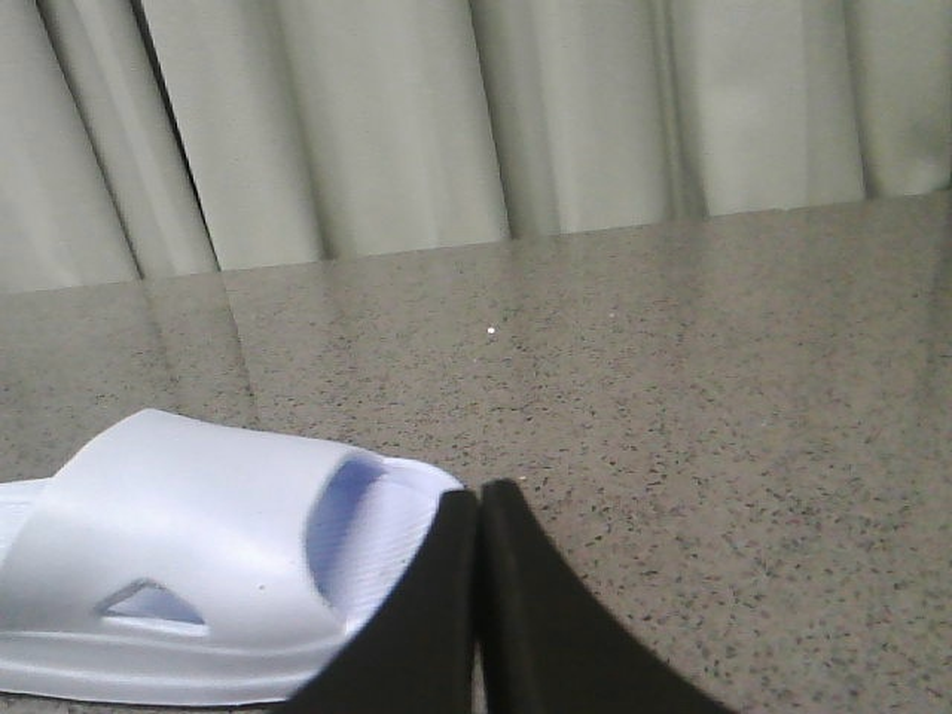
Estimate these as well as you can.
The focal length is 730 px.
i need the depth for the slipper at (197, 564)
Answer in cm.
20.1 centimeters
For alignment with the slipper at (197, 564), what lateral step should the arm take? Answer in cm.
left 7.7 centimeters
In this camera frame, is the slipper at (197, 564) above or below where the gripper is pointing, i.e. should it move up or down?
down
